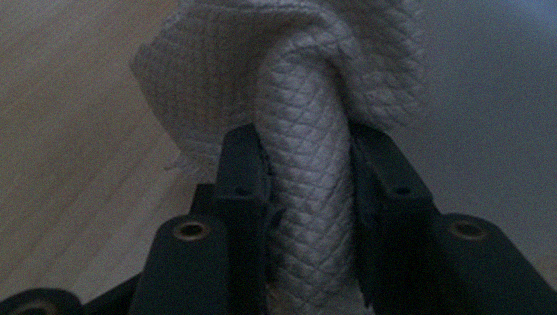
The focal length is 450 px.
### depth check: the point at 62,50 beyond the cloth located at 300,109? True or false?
true

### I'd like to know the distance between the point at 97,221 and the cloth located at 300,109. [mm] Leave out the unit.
118

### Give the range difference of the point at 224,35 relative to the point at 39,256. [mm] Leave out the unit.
-71

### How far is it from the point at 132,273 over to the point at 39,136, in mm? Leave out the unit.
74

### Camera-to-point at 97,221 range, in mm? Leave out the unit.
170

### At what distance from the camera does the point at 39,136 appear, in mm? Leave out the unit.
185

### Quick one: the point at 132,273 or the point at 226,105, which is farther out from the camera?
point at 132,273

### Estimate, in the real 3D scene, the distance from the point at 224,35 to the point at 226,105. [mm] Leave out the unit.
18

